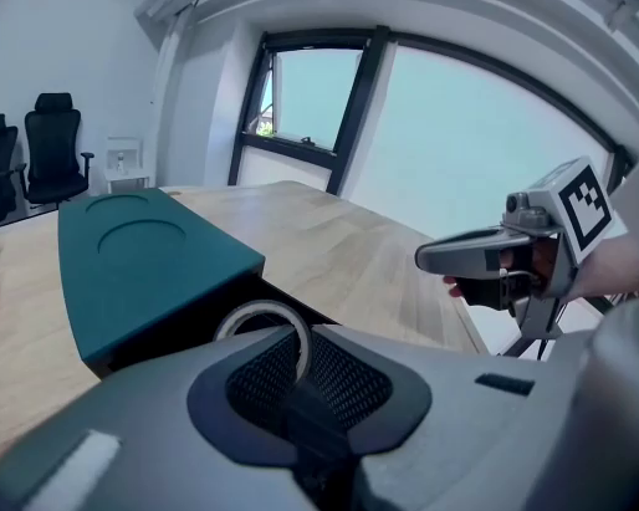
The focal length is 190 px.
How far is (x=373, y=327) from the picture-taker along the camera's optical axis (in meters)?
0.230

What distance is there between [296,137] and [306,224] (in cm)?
138.2

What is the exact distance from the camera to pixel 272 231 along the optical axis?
37.3cm

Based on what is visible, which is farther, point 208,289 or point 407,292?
point 407,292

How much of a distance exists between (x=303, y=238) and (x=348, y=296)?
0.559 feet

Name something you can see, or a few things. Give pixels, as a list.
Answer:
- pale ring [265,311]

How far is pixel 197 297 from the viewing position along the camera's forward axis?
11.0cm

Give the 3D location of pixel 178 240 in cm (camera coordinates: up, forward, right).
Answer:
(1.2, 14.8, -13.1)

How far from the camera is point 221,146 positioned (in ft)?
3.975

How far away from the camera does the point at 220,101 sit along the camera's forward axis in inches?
38.42

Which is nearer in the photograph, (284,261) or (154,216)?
(154,216)

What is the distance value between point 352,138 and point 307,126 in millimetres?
611

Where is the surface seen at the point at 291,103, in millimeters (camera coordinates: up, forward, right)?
(1267, 1268, -220)

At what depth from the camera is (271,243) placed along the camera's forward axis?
0.334 m

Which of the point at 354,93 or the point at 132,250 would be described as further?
the point at 354,93

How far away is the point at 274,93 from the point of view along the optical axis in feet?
4.062

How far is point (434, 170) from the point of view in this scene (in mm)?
935

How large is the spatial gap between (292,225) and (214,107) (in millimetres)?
1294
